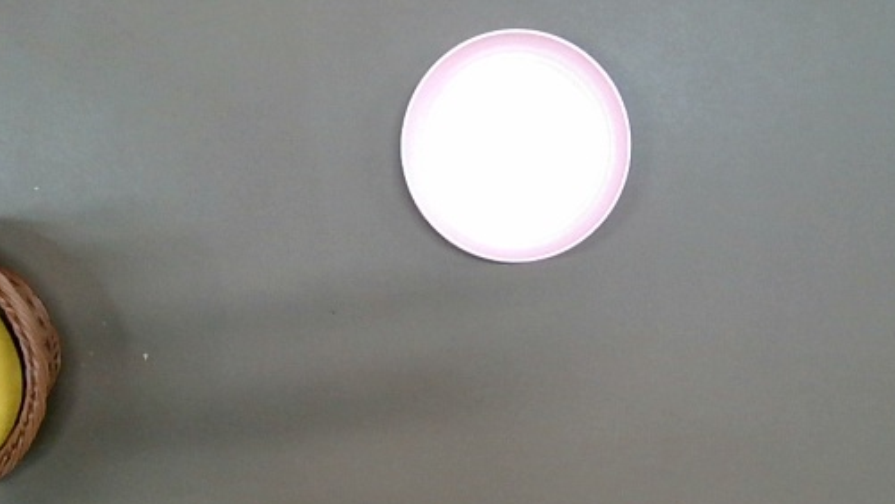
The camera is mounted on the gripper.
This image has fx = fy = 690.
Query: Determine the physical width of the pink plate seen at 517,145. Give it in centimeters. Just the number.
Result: 19.5
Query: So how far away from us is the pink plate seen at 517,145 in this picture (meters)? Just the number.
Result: 0.602
